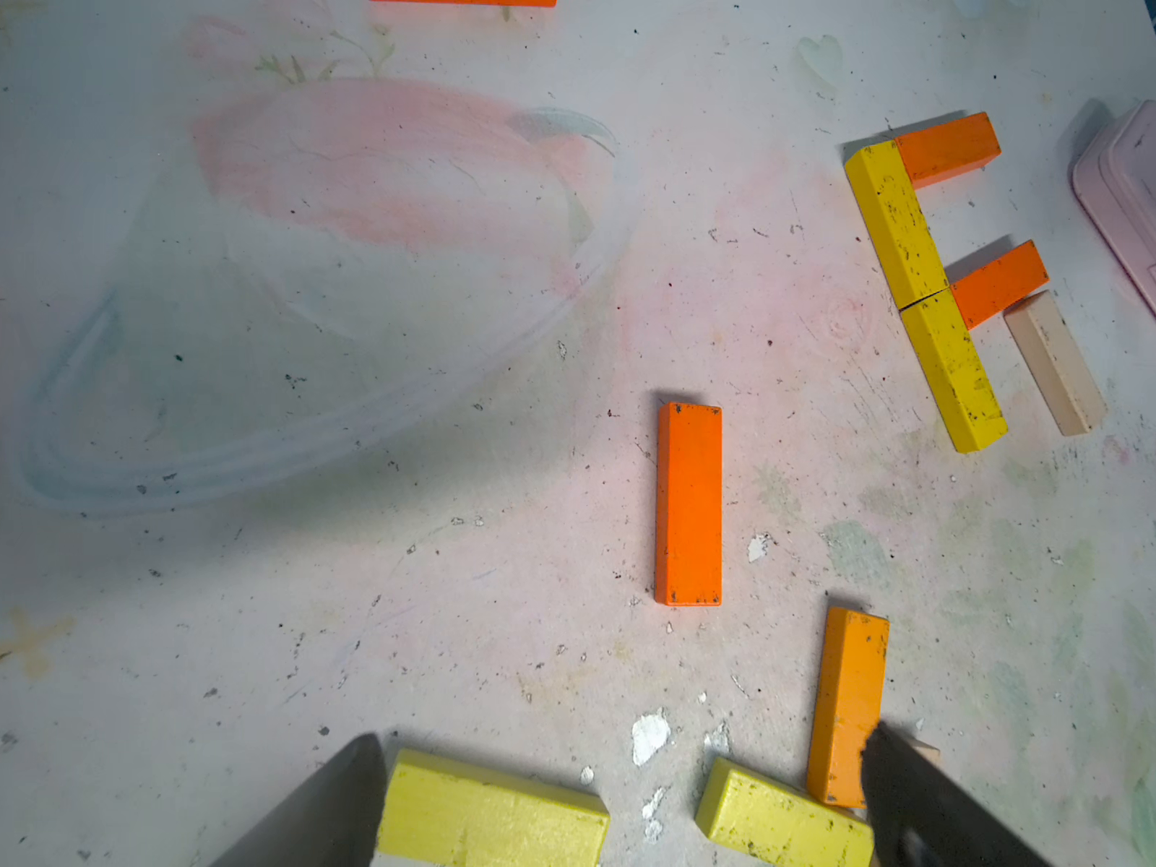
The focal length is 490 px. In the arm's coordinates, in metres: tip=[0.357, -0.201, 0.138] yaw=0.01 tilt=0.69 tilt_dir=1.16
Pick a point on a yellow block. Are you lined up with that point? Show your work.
Yellow block: at (462, 814)
Where the gripper would land, going straight down: (532, 625)
Offset right in the picture ≈ -0.027 m
Offset up in the picture ≈ -0.062 m
Picture right, in the arm's axes = (cos(yaw), sin(yaw)) = (cos(0.01), sin(0.01)) = (1.000, 0.010)
Picture up, in the arm's axes = (-sin(yaw), cos(yaw)) = (-0.010, 1.000)
Move = offset right × picture right + offset up × picture up = -0.027 × (1.000, 0.010) + (-0.062) × (-0.010, 1.000) = (-0.026, -0.062) m
Target = tip + move = (0.357, -0.201) + (-0.026, -0.062) = (0.331, -0.263) m
Length of the move = √((-0.026)² + (-0.062)²) = 0.067 m
Lined up (within 0.02 m)? 0.067 ≥ 0.02, so no
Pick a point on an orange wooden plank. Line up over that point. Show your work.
Orange wooden plank: at (1011, 278)
Where the gripper would land, going straight down: (532, 625)
Offset right in the picture ≈ 0.291 m
Offset up in the picture ≈ 0.186 m
Picture right, in the arm's axes = (cos(yaw), sin(yaw)) = (cos(0.01), sin(0.01)) = (1.000, 0.010)
Picture up, in the arm's axes = (-sin(yaw), cos(yaw)) = (-0.010, 1.000)
Move = offset right × picture right + offset up × picture up = 0.291 × (1.000, 0.010) + 0.186 × (-0.010, 1.000) = (0.289, 0.189) m
Target = tip + move = (0.357, -0.201) + (0.289, 0.189) = (0.646, -0.012) m
Length of the move = √(0.289² + 0.189²) = 0.345 m
Lined up before the move (within 0.02 m)? 0.345 ≥ 0.02, so no
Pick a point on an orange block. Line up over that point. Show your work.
Orange block: at (688, 425)
Where the gripper would land, going straight down: (532, 625)
Offset right in the picture ≈ 0.068 m
Offset up in the picture ≈ 0.083 m
Picture right, in the arm's axes = (cos(yaw), sin(yaw)) = (cos(0.01), sin(0.01)) = (1.000, 0.010)
Picture up, in the arm's axes = (-sin(yaw), cos(yaw)) = (-0.010, 1.000)
Move = offset right × picture right + offset up × picture up = 0.068 × (1.000, 0.010) + 0.083 × (-0.010, 1.000) = (0.067, 0.084) m
Target = tip + move = (0.357, -0.201) + (0.067, 0.084) = (0.424, -0.117) m
Length of the move = √(0.067² + 0.084²) = 0.107 m
Lined up before the move (within 0.02 m)? 0.107 ≥ 0.02, so no
